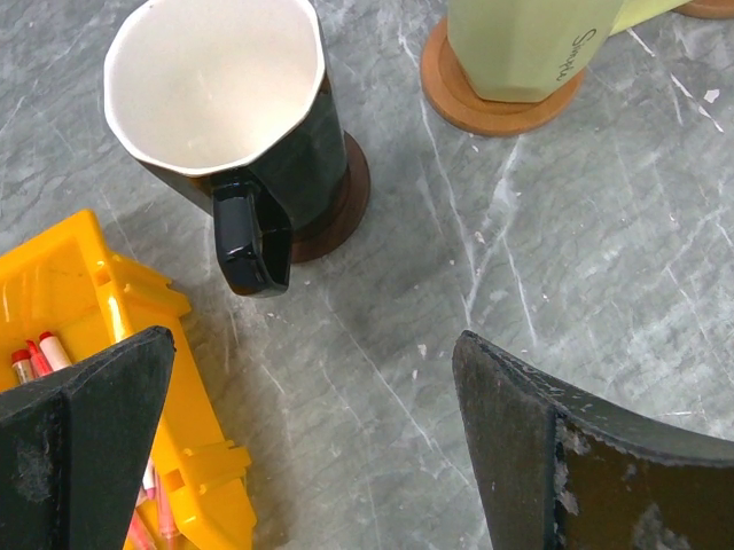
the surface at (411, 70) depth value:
30cm
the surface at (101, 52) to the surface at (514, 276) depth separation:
6cm
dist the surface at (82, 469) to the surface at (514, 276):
22cm
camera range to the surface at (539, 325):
26cm
